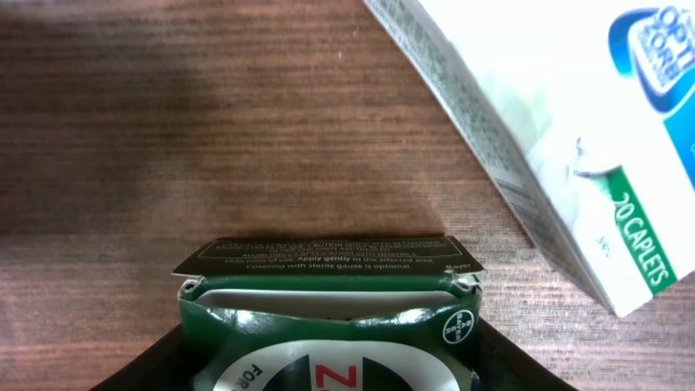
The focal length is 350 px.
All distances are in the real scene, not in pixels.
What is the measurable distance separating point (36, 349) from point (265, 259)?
0.252 feet

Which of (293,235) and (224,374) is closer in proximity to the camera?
(224,374)

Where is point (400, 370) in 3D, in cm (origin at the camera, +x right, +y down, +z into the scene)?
(1.1, 3.4, 6.8)

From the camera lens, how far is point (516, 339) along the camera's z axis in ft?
0.334

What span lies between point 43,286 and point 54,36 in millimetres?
63

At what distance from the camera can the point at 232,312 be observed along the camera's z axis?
66 millimetres

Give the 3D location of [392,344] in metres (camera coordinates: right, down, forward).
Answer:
(0.009, 0.028, 0.066)

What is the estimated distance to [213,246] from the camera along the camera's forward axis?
0.283 feet

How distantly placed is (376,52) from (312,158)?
2.8 cm

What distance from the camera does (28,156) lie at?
8.3 centimetres

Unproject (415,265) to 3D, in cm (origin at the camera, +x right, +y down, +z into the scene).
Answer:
(1.5, 1.5, 7.6)

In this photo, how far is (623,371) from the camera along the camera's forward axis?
0.106 meters

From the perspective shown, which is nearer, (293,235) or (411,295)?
(411,295)

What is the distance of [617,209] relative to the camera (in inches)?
2.37

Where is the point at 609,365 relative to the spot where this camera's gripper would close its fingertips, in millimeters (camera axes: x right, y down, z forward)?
(80, 17, 11)

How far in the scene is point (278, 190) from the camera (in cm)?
8.7

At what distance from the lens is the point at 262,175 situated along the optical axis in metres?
0.086

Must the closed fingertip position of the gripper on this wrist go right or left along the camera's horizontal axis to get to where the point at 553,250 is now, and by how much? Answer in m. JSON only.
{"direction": "right", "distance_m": 0.046}

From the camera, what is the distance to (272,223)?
0.089 meters

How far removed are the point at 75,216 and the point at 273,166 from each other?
52mm

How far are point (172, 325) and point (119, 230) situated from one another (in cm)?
3.0

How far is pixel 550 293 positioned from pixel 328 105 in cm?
8.0

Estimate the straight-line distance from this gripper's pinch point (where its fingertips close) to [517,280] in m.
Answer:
0.049
